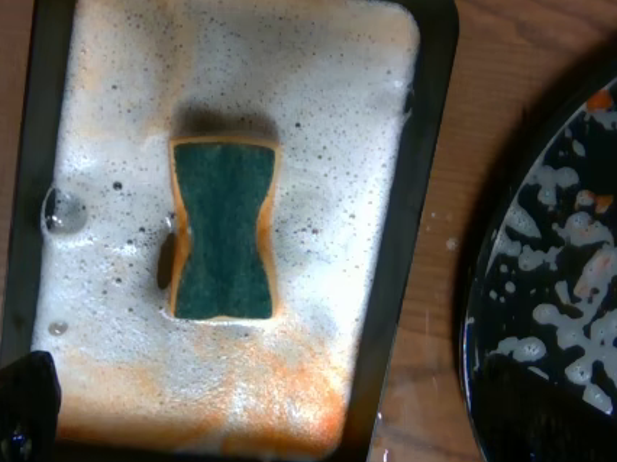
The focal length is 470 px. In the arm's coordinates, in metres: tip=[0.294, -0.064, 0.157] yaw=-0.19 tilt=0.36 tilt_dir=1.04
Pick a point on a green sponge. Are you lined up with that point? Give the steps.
Green sponge: at (222, 226)
Going straight down, the gripper lands at: (230, 250)
Gap right in the image ≈ -0.004 m
Gap up in the image ≈ 0.011 m
Image right, in the arm's axes = (cos(yaw), sin(yaw)) = (cos(-0.19), sin(-0.19)) = (0.982, -0.189)
Image up, in the arm's axes = (-sin(yaw), cos(yaw)) = (0.189, 0.982)
Move = gap right × image right + gap up × image up = -0.004 × (0.982, -0.189) + 0.011 × (0.189, 0.982) = (-0.002, 0.012) m
New position = tip + move = (0.294, -0.064) + (-0.002, 0.012) = (0.292, -0.052) m
Distance to move = √((-0.002)² + 0.012²) = 0.012 m
Lined up (within 0.02 m)? 0.012 < 0.02, so yes
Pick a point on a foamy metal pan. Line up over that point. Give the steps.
Foamy metal pan: at (25, 168)
Going straight down, the gripper lands at: (230, 250)
Gap right in the image ≈ -0.102 m
Gap up in the image ≈ 0.038 m
Image right, in the arm's axes = (cos(yaw), sin(yaw)) = (cos(-0.19), sin(-0.19)) = (0.982, -0.189)
Image up, in the arm's axes = (-sin(yaw), cos(yaw)) = (0.189, 0.982)
Move = gap right × image right + gap up × image up = -0.102 × (0.982, -0.189) + 0.038 × (0.189, 0.982) = (-0.093, 0.057) m
New position = tip + move = (0.294, -0.064) + (-0.093, 0.057) = (0.201, -0.007) m
Distance to move = √((-0.093)² + 0.057²) = 0.109 m
Lined up to begin with (within 0.02 m)? 0.109 ≥ 0.02, so no
